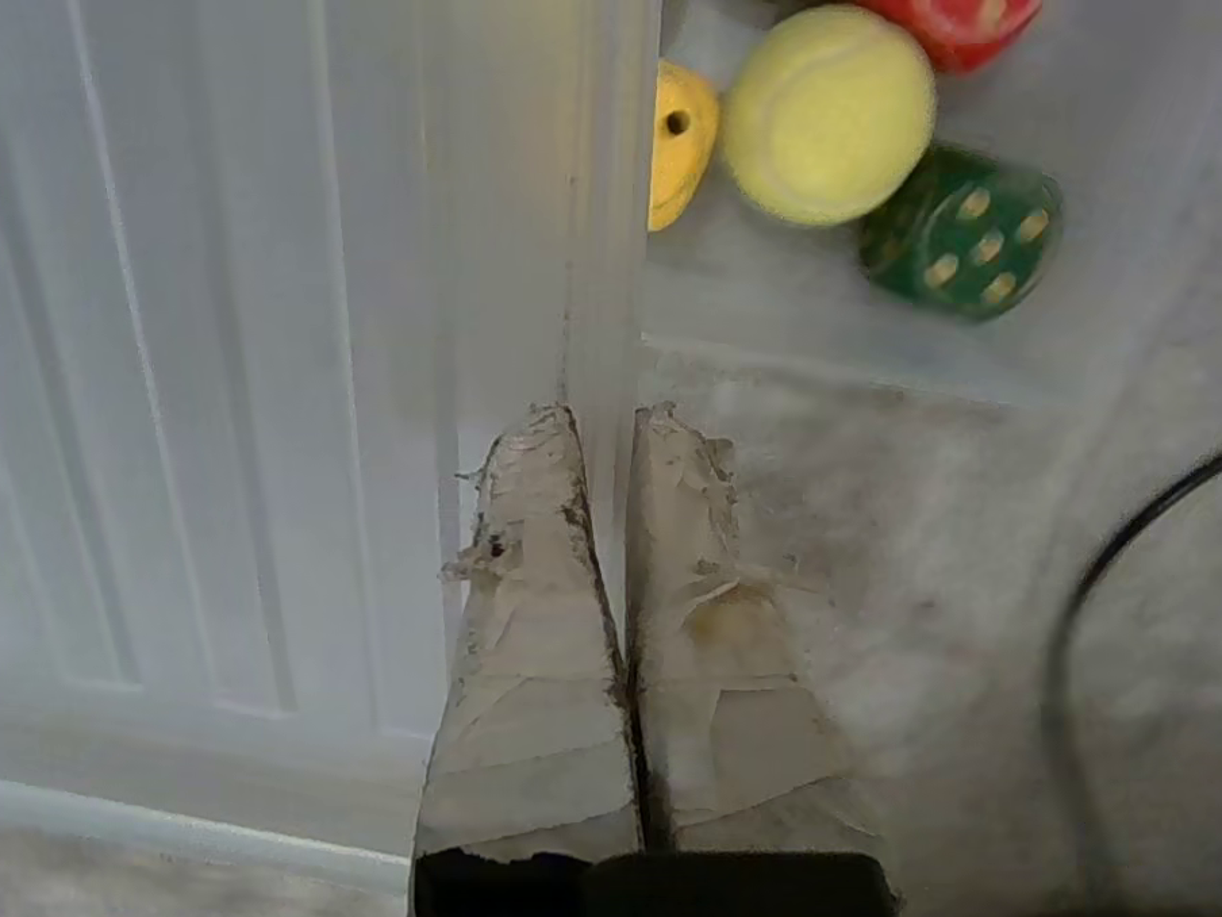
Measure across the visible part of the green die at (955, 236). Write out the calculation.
Actual size ≈ 5.5 cm
Endpoints: (934, 310), (980, 154)
Size in pixels = √((980 - 934)² + (310 - 154)²) = 163 px
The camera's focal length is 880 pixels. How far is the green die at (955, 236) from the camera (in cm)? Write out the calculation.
Distance = focal length · actual size / size in pixels = 880 · 5.5 / 163 = 29.7 cm
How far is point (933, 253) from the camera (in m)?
0.299
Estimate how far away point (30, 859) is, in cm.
47.7
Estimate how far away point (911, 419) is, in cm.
37.3
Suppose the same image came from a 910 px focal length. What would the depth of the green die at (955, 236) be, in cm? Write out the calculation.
Distance = focal length · actual size / size in pixels = 910 · 5.5 / 163 = 30.7 cm
